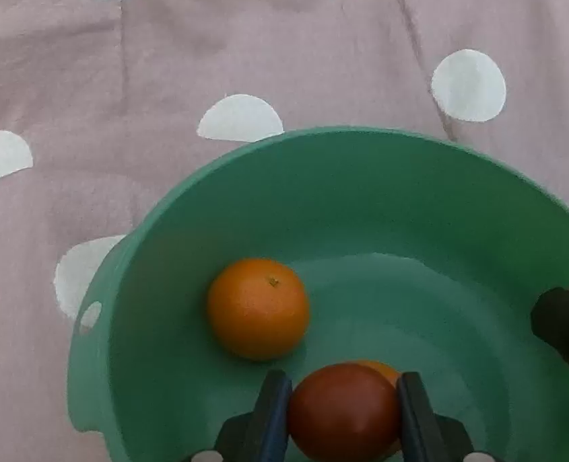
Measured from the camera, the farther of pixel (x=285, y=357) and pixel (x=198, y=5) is pixel (x=198, y=5).
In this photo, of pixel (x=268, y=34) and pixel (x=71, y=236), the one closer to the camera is pixel (x=71, y=236).
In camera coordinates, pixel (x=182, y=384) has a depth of 15 cm.
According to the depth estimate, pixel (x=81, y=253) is 19 cm from the camera.
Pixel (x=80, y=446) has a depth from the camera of 14 cm.
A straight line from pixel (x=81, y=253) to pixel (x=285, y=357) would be 11 cm long.
